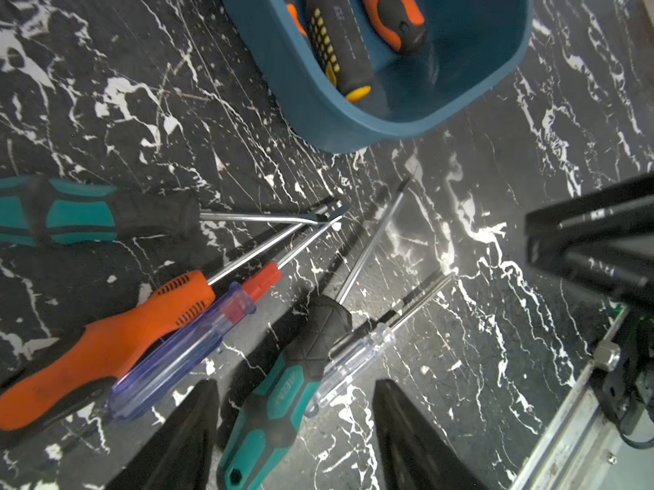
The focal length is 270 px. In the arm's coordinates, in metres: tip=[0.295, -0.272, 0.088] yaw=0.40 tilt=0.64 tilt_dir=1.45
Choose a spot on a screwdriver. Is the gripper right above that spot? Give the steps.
Screwdriver: pixel (27, 210)
Where the gripper would land: (255, 337)
Error right in the picture ≈ -0.099 m
Error up in the picture ≈ 0.064 m
Picture right, in the arm's axes = (cos(yaw), sin(yaw)) = (cos(0.40), sin(0.40)) = (0.921, 0.389)
Picture up, in the arm's axes = (-sin(yaw), cos(yaw)) = (-0.389, 0.921)
Move = error right × picture right + error up × picture up = -0.099 × (0.921, 0.389) + 0.064 × (-0.389, 0.921) = (-0.116, 0.020) m
Target = tip + move = (0.295, -0.272) + (-0.116, 0.020) = (0.179, -0.252) m
Distance to move = √((-0.116)² + 0.020²) = 0.118 m
Lined up (within 0.02 m)? 0.118 ≥ 0.02, so no
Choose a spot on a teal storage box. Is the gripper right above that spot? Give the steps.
Teal storage box: pixel (370, 121)
Where the gripper would land: (255, 337)
Error right in the picture ≈ 0.039 m
Error up in the picture ≈ 0.104 m
Picture right, in the arm's axes = (cos(yaw), sin(yaw)) = (cos(0.40), sin(0.40)) = (0.921, 0.389)
Picture up, in the arm's axes = (-sin(yaw), cos(yaw)) = (-0.389, 0.921)
Move = error right × picture right + error up × picture up = 0.039 × (0.921, 0.389) + 0.104 × (-0.389, 0.921) = (-0.005, 0.111) m
Target = tip + move = (0.295, -0.272) + (-0.005, 0.111) = (0.290, -0.161) m
Distance to move = √((-0.005)² + 0.111²) = 0.111 m
Lined up (within 0.02 m)? 0.111 ≥ 0.02, so no
